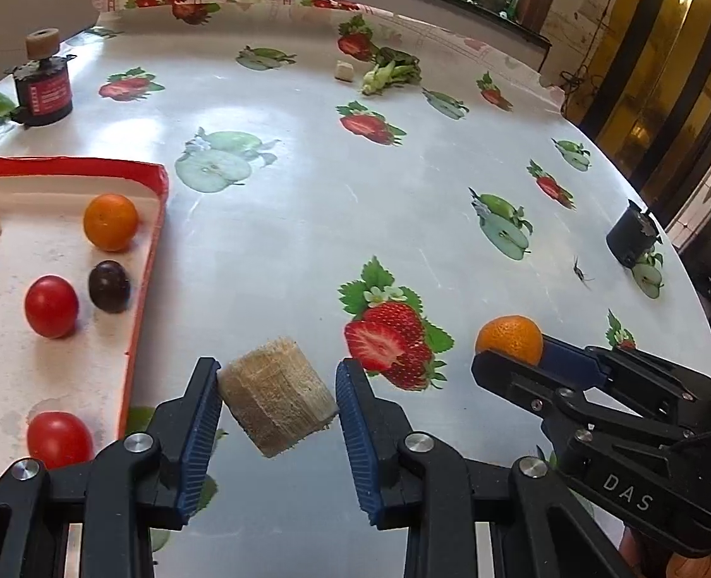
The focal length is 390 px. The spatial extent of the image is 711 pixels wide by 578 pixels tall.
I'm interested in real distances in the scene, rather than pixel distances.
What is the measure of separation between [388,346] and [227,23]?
536mm

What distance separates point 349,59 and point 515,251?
39.6 centimetres

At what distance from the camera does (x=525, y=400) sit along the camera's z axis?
6.03 inches

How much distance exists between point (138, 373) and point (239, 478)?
74 millimetres

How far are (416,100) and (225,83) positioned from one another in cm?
25.9

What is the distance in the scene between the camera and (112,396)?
15.9 centimetres

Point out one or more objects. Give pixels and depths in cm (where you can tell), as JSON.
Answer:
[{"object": "red tray", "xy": [146, 296]}, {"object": "tabletop", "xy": [329, 208], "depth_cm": 29.3}, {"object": "beige chunk", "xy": [277, 402], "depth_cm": 10.3}]

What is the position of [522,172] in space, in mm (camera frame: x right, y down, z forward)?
(226, -146, 464)

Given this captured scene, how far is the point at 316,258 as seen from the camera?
25.7cm

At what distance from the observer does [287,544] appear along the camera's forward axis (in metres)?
0.150

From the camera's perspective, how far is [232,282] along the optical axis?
0.740ft

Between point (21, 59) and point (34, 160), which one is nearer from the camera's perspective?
point (34, 160)

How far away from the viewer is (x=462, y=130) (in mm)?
476

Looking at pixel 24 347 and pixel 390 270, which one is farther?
pixel 390 270

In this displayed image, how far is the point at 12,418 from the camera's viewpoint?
12.7 centimetres

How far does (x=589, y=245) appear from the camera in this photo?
1.346ft

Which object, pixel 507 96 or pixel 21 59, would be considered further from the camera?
pixel 21 59

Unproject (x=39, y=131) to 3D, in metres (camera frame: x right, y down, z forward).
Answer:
(-0.287, -0.147, 0.251)
